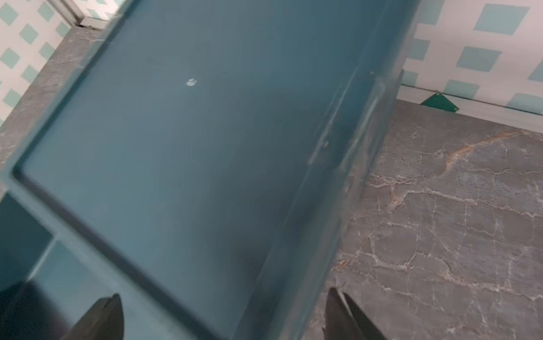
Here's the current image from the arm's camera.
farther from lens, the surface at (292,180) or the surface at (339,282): The surface at (339,282)
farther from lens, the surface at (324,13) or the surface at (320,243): The surface at (324,13)
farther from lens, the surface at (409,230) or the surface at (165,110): The surface at (409,230)
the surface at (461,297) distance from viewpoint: 317 mm
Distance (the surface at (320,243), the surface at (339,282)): 210 mm
